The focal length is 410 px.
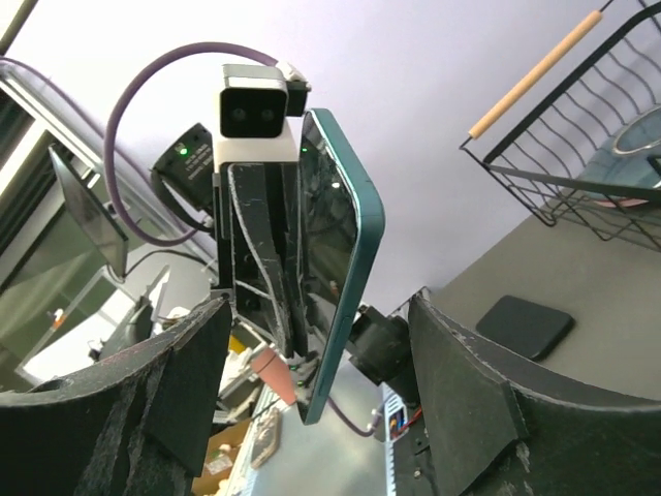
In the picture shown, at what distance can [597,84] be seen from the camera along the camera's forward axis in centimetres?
66.0

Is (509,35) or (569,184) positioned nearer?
(569,184)

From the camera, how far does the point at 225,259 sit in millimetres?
276

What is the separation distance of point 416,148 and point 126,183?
59.1cm

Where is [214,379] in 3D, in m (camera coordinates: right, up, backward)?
(-0.035, -0.039, -0.122)

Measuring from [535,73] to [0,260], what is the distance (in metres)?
4.152

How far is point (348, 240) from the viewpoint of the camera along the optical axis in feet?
0.473

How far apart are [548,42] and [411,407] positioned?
0.644 meters

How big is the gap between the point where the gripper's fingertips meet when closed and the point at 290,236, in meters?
0.095

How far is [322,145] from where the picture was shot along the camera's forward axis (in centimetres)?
16.2

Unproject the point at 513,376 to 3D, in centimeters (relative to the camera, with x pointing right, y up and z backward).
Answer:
(3.6, -2.5, -8.0)

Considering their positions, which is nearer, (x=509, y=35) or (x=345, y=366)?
(x=509, y=35)

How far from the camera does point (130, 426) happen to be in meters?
0.070

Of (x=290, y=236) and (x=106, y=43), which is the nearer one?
(x=290, y=236)

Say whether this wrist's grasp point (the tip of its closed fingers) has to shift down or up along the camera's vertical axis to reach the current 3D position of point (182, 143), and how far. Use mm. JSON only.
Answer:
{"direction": "up", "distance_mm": 106}

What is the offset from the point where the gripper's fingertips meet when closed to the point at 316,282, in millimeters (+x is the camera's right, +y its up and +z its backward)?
(-3, 6, -36)

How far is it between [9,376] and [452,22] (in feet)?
15.527

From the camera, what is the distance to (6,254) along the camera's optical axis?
3.338m

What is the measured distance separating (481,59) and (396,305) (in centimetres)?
50.5

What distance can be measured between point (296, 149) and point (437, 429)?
215 millimetres

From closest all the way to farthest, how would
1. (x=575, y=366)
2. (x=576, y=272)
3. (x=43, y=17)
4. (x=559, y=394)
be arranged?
(x=559, y=394)
(x=575, y=366)
(x=576, y=272)
(x=43, y=17)

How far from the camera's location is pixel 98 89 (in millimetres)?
777

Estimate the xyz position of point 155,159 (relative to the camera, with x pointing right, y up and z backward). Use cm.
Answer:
(-35.5, 18.6, -81.8)

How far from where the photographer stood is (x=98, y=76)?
770 millimetres

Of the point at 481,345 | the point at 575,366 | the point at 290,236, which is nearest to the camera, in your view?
the point at 481,345

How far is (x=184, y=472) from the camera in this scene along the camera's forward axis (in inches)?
3.84

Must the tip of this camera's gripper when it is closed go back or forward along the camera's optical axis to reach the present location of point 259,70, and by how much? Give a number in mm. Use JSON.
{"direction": "forward", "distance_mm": 102}
